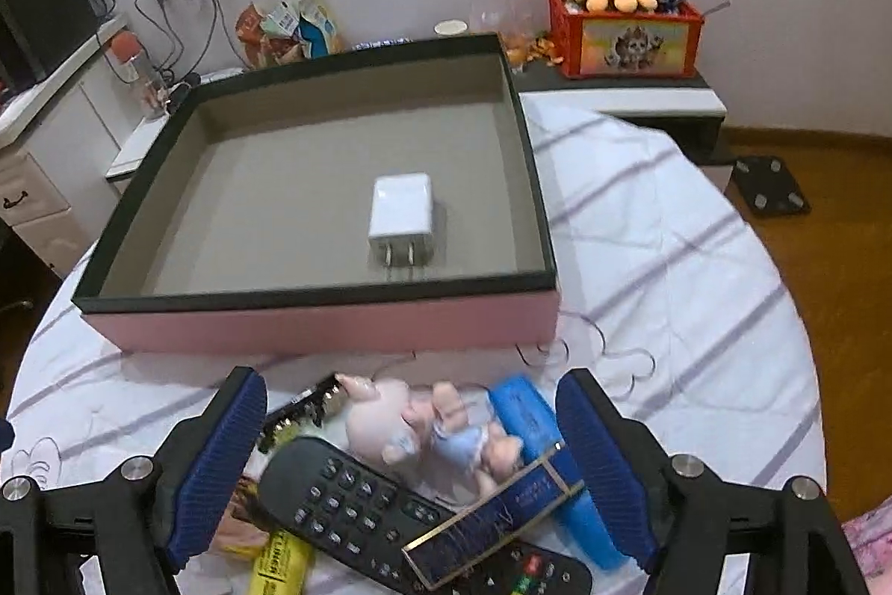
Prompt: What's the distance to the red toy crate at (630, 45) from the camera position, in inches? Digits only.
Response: 32.7

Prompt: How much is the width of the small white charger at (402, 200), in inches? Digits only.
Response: 1.5

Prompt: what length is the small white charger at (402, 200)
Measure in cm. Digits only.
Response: 5.8

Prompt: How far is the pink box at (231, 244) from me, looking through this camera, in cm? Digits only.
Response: 31.2

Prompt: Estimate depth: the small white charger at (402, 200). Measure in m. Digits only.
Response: 0.276

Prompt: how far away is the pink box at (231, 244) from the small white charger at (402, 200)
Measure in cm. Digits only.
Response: 13.0

